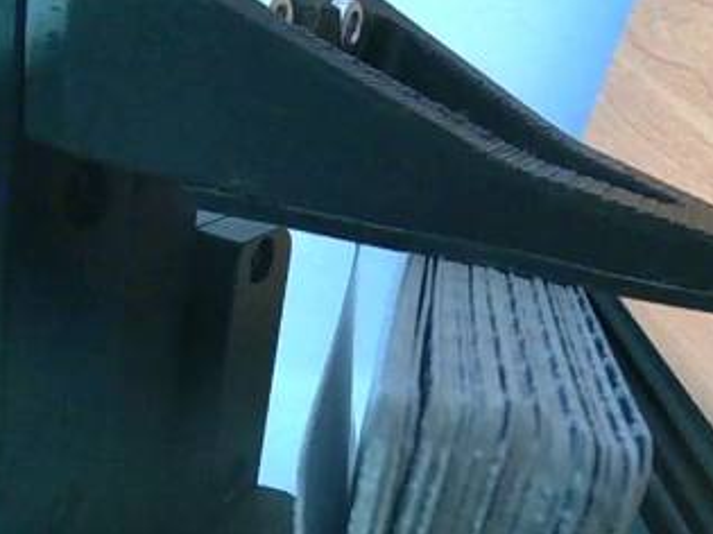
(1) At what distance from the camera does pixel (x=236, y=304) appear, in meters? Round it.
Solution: Maybe 0.13 meters.
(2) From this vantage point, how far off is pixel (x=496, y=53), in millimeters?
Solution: 497 millimeters or so.
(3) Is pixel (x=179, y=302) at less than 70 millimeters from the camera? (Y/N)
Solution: N
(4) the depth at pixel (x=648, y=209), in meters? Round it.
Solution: 0.08 meters from the camera.
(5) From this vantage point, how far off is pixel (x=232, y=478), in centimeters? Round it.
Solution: Looks like 14 centimeters.
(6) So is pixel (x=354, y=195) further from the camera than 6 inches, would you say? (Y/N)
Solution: N
